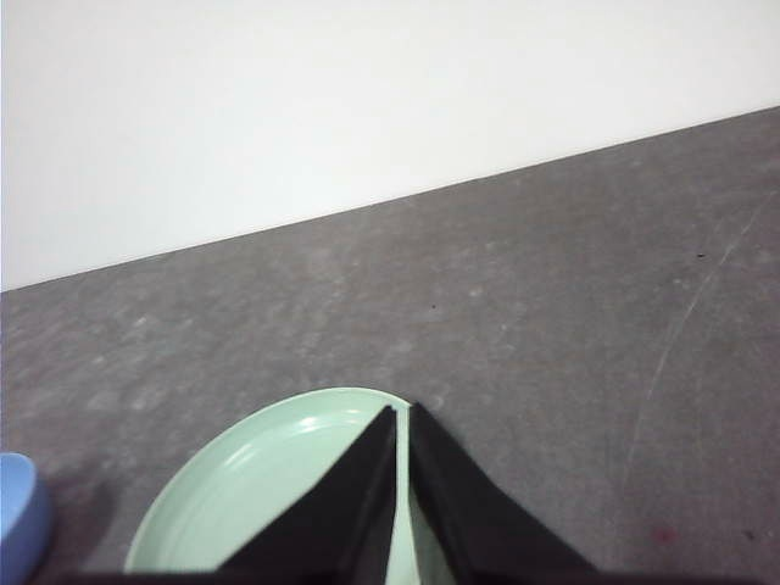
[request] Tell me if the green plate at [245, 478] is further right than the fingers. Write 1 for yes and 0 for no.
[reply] 0
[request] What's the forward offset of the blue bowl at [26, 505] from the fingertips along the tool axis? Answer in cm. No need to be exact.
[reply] 17cm
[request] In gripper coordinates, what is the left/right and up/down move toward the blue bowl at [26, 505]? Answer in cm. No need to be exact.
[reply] left by 24cm and down by 18cm
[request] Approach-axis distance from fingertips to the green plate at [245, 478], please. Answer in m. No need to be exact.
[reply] 0.21m
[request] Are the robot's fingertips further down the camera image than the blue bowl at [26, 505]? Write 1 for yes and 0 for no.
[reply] 0
